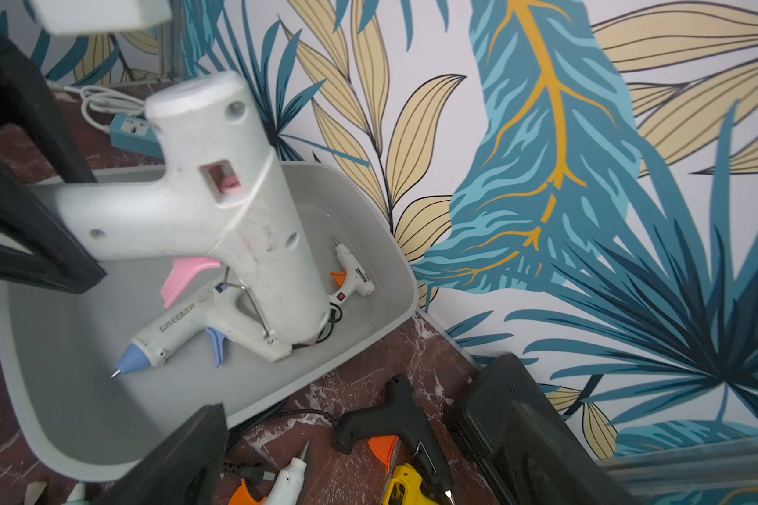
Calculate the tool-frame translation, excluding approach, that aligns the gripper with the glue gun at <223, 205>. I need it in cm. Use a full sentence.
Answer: It's 5.9 cm left and 4.9 cm up in the gripper's frame.
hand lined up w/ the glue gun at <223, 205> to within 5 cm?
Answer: No.
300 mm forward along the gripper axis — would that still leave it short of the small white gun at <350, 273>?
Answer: Yes.
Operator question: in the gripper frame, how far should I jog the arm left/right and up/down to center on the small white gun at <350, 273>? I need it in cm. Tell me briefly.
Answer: Move 2.8 cm left and 18.5 cm down.
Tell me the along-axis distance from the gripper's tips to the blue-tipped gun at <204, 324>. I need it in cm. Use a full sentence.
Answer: Along the tool axis, the blue-tipped gun at <204, 324> sits beyond the tool tip by 23.1 cm.
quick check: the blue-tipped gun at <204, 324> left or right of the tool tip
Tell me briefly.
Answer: The blue-tipped gun at <204, 324> lies to the gripper's left.
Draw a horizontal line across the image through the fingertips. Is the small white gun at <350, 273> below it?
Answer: No.
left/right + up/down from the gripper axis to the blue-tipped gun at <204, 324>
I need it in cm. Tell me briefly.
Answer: Move 20.3 cm left and 15.6 cm down.
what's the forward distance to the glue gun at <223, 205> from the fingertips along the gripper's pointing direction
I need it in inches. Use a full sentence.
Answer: Counting only the direction the gripper points, the glue gun at <223, 205> is ahead of the jaw tips by 2.1 in.
